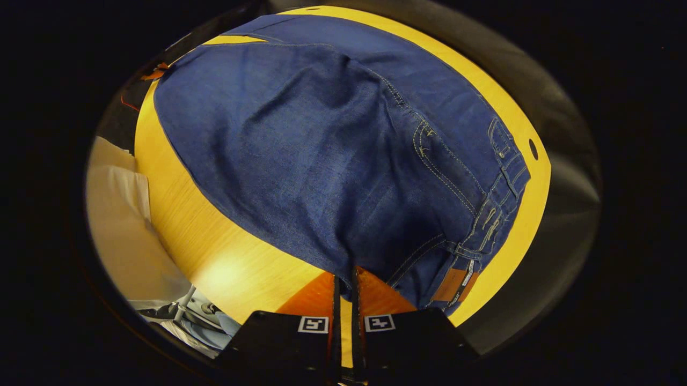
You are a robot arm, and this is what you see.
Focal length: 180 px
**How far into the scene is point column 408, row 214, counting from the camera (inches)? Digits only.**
5.4

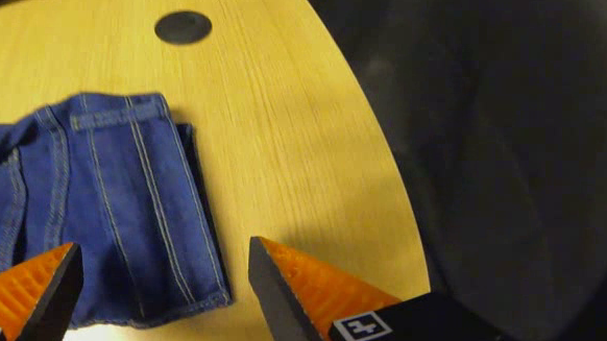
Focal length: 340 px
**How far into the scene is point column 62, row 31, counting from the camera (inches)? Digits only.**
9.2

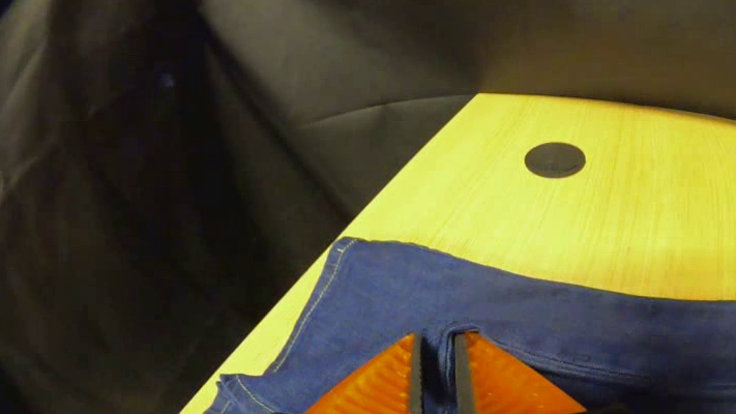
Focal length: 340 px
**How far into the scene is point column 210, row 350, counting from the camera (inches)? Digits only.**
21.5

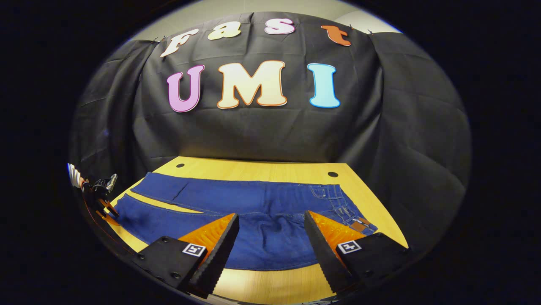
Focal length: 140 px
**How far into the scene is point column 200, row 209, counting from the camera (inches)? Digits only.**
14.8

